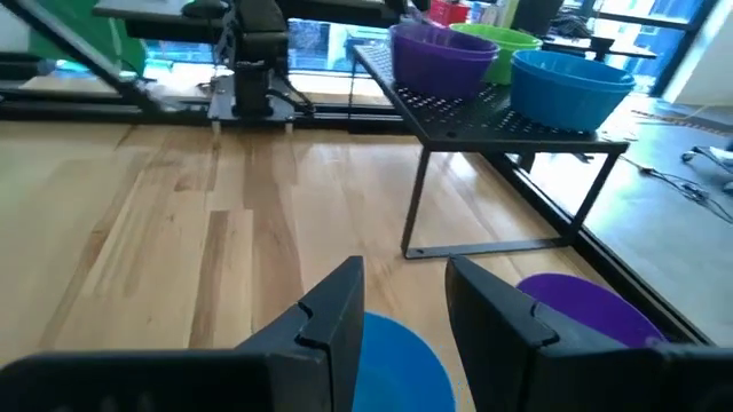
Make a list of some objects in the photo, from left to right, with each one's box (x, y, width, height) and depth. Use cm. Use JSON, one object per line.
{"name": "blue plastic bowl", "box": [353, 312, 102, 100], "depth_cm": 25.9}
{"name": "black metal side table", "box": [354, 46, 275, 213], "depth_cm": 35.3}
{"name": "purple plastic bowl", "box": [391, 24, 108, 74], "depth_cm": 36.7}
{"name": "green plastic bowl", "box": [450, 23, 92, 62], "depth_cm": 50.6}
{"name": "blue plastic bowl", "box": [511, 60, 124, 72], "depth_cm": 34.6}
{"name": "blue plastic bowl", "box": [512, 50, 124, 40], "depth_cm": 41.3}
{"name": "purple plastic bowl", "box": [517, 274, 148, 74], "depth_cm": 32.5}

